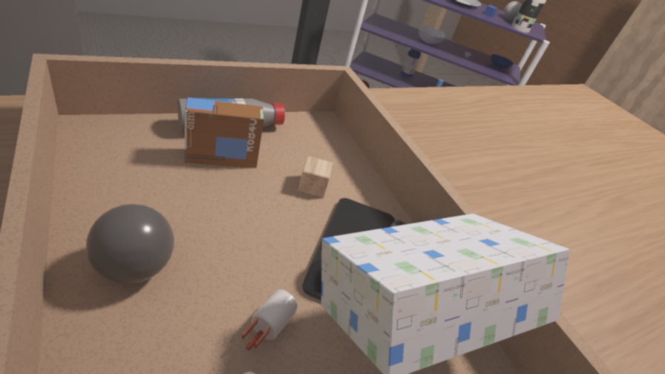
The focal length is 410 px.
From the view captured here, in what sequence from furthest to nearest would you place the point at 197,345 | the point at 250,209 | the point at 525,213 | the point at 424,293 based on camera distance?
the point at 525,213 → the point at 250,209 → the point at 197,345 → the point at 424,293

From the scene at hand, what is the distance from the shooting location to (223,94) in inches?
22.32

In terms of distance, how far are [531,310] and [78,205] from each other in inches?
16.37

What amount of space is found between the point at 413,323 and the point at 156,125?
0.425 metres

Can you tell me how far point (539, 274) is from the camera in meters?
0.297

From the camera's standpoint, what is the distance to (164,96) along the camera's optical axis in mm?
536

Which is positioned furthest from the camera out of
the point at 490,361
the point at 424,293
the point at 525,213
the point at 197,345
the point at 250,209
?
the point at 525,213

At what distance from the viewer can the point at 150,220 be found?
13.13 inches

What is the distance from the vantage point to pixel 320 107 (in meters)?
0.649

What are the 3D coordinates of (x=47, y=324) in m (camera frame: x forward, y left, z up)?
(0.315, 0.218, -0.105)

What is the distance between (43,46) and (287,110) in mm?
1185

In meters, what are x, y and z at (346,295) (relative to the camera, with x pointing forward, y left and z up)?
(0.292, -0.010, -0.077)

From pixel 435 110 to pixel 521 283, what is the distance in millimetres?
519

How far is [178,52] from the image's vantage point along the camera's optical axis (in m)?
2.653

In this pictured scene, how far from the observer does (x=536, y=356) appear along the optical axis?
0.360 metres

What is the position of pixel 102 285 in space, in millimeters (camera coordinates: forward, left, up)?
(349, 195, -83)

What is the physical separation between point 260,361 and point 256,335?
0.81 inches

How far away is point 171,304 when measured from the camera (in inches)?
13.79

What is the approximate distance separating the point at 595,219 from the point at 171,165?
0.597 metres

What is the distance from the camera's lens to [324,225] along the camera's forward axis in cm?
46.4

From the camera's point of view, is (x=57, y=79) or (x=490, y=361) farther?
(x=57, y=79)

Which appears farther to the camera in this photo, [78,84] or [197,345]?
[78,84]

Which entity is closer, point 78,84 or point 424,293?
point 424,293
